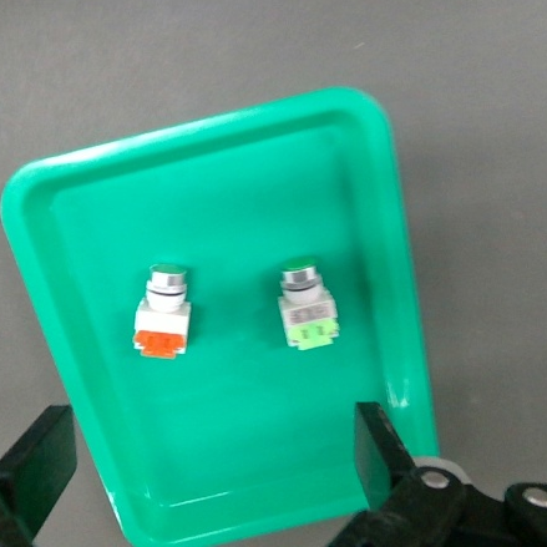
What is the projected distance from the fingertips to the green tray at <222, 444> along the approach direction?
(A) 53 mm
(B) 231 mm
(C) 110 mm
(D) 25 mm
(B)
